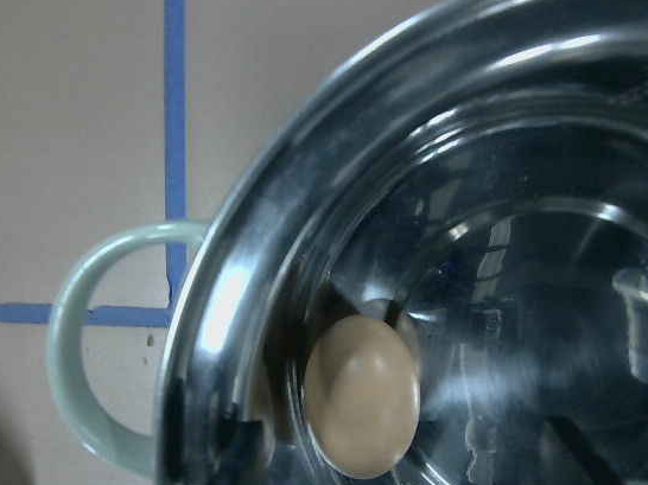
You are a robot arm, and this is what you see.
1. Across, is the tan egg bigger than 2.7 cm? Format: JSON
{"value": true}
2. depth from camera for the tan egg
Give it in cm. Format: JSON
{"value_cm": 18.8}
